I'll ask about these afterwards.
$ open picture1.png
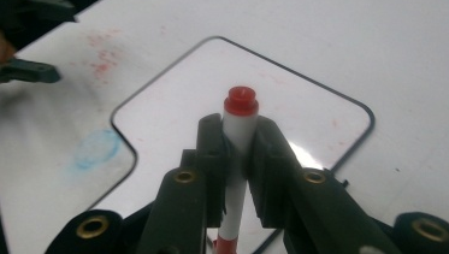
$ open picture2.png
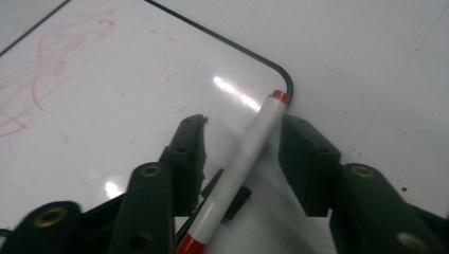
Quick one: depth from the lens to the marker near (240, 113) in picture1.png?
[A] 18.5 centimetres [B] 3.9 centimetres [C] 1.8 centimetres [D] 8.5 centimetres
[D]
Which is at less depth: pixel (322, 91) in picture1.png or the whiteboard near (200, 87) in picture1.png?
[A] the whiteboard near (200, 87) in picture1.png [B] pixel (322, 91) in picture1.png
[B]
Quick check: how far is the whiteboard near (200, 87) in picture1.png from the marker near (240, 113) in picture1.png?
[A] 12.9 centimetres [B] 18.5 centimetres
[B]
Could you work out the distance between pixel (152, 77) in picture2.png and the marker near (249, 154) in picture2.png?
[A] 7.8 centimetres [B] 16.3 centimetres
[A]
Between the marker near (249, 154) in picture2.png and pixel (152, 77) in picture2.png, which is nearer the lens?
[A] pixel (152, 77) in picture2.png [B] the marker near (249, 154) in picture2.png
[B]
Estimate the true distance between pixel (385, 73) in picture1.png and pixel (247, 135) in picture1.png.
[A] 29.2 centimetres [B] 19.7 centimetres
[B]
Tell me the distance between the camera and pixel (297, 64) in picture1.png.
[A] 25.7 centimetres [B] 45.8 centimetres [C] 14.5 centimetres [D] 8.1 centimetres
[A]
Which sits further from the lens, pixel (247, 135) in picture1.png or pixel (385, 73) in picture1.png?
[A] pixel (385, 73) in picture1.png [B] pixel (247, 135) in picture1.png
[A]
